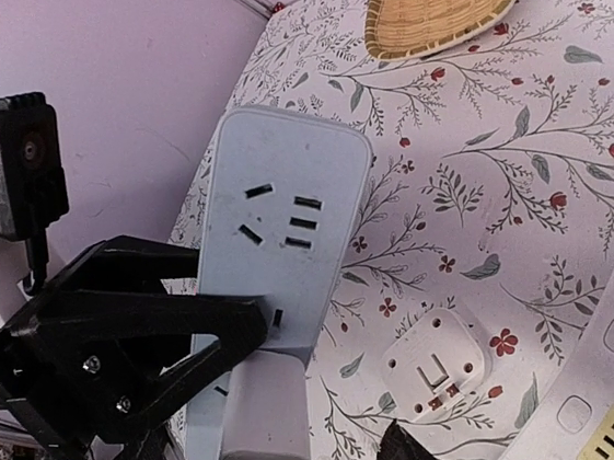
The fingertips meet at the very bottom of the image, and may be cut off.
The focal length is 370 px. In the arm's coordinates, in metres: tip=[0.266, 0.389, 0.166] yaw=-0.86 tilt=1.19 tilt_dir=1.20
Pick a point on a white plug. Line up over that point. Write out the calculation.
White plug: at (267, 426)
Spot straight below the gripper: (271, 450)
Gap right in the image ≈ -0.002 m
Gap up in the image ≈ 0.007 m
Image right, in the arm's axes = (cos(yaw), sin(yaw)) = (cos(-0.86), sin(-0.86)) = (0.652, -0.758)
Image up, in the arm's axes = (-sin(yaw), cos(yaw)) = (0.758, 0.652)
Move = gap right * image right + gap up * image up = -0.002 * (0.652, -0.758) + 0.007 * (0.758, 0.652) = (0.004, 0.006) m
Target = tip + move = (0.266, 0.389) + (0.004, 0.006) = (0.270, 0.395) m
Length of the move = sqrt(0.004^2 + 0.006^2) = 0.007 m
Lined up to begin with (within 0.02 m)? 0.007 < 0.02, so yes
